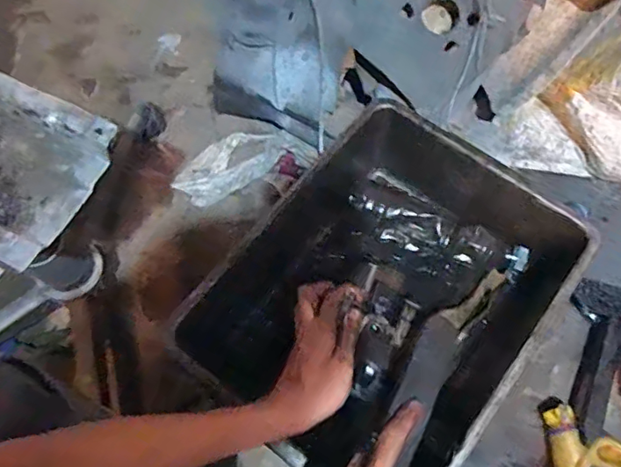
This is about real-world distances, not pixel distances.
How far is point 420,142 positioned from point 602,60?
31.3 centimetres

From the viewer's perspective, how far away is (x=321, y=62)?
797 millimetres

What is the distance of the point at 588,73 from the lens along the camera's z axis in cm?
75.3

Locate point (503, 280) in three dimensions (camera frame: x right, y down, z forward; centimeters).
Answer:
(24.0, 5.8, 63.1)

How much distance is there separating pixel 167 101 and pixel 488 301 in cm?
72.5

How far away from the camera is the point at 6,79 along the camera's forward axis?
1.669 feet

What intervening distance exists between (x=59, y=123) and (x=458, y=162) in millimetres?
445

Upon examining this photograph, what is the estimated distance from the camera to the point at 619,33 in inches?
28.44

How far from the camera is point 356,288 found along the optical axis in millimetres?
510

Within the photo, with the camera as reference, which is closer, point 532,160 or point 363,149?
point 363,149

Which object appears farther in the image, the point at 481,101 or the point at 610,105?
the point at 481,101

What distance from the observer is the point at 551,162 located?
91.4 centimetres

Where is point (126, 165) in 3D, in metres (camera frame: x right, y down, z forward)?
(-0.274, -0.100, 0.818)

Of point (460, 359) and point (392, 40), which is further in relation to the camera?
point (392, 40)

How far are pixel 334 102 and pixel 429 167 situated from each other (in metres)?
0.23

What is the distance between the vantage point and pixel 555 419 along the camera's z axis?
0.71 meters

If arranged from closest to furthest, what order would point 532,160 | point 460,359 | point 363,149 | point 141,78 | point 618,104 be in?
point 460,359 < point 363,149 < point 618,104 < point 532,160 < point 141,78

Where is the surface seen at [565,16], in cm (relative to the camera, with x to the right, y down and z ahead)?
(40.1, -33.6, 81.7)

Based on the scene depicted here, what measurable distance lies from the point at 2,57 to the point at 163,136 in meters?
0.38

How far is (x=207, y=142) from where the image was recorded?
3.240 feet

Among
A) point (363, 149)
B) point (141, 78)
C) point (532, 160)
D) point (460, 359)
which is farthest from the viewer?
point (141, 78)

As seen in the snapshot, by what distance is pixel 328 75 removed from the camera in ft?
2.63

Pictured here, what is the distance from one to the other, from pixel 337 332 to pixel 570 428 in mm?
451
